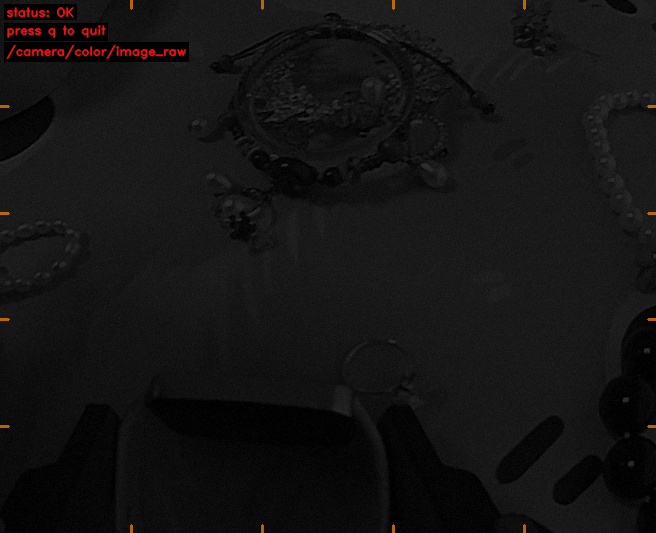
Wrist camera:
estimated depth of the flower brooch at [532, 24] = 22 cm.
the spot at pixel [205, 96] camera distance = 20 cm.
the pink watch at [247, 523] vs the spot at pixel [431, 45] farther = The spot at pixel [431, 45].
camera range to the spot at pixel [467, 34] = 22 cm.
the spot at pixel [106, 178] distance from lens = 18 cm.
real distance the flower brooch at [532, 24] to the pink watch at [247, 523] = 21 cm.
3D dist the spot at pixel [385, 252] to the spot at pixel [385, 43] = 7 cm.
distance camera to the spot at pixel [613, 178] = 17 cm.
